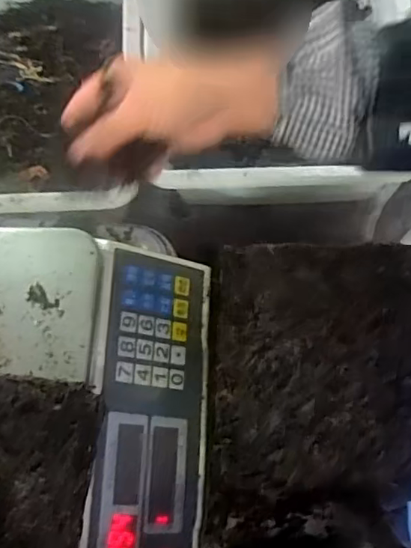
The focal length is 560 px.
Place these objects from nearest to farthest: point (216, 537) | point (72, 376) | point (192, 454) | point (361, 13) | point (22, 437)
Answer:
point (22, 437) < point (72, 376) < point (192, 454) < point (216, 537) < point (361, 13)

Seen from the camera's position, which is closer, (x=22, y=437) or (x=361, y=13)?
(x=22, y=437)

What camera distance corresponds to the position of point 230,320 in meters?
0.47

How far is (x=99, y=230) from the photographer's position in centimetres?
60.4

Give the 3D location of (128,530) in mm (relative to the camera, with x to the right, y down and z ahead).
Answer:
(-63, 210, 441)

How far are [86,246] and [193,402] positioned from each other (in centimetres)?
16.6

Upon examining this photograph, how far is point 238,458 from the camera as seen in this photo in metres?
0.44

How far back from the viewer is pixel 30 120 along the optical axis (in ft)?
2.07

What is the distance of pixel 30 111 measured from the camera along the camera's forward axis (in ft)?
2.07

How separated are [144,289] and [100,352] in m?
0.08

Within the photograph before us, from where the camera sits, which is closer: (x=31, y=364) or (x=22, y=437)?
(x=22, y=437)

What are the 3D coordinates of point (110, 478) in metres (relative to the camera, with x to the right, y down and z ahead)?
(-0.078, 0.167, 0.445)

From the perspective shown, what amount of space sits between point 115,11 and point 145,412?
1.711 feet

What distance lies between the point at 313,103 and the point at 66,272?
0.24 meters

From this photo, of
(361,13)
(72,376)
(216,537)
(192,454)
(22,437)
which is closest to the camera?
(22,437)

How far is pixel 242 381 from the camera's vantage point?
456 mm

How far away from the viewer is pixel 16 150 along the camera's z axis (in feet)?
2.07

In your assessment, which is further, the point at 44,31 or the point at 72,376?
the point at 44,31

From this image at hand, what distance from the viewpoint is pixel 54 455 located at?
1.217ft

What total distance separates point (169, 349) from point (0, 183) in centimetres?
27.4

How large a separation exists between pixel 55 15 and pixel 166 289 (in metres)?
0.43

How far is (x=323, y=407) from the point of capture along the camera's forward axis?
443mm

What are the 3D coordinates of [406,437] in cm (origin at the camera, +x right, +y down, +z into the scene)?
(15.9, 13.0, 43.0)
